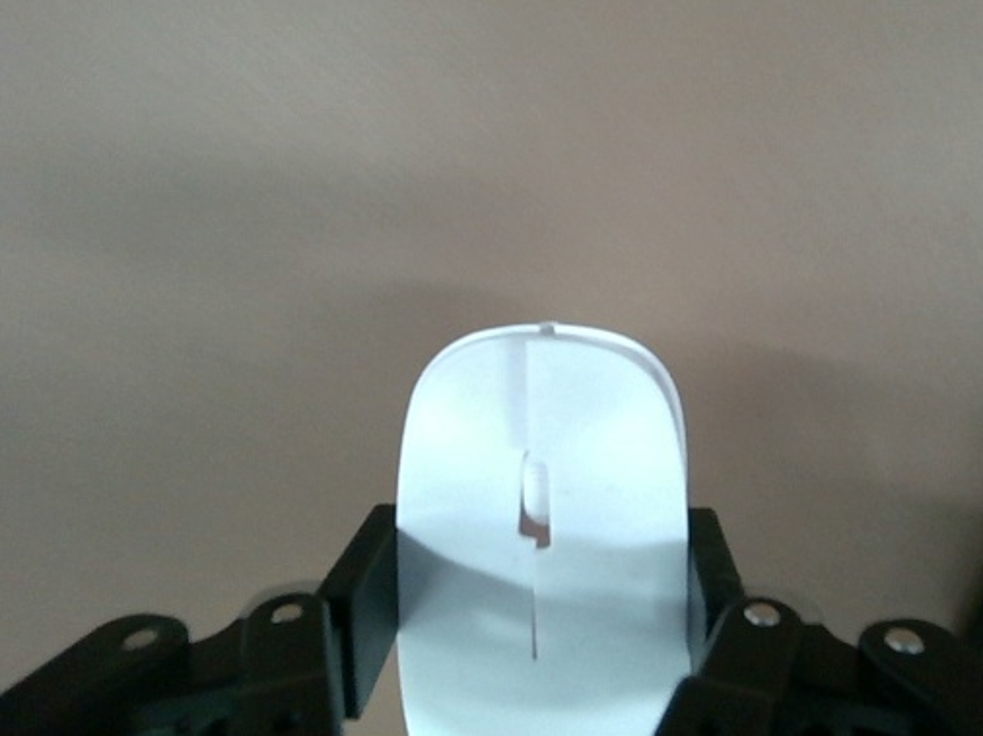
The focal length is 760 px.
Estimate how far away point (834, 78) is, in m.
0.207
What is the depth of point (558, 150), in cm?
21.9
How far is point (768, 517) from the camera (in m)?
0.221
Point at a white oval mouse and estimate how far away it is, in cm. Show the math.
Location: (542, 486)
Opposite edges: (399, 536), (686, 532)
Span in pixels = √((686 - 399)² + (536 - 532)²) = 287 px
Actual span ≈ 5.3 cm
Depth = focal length × actual span / span in pixels = 760 × 5.3 / 287 = 14.0 cm
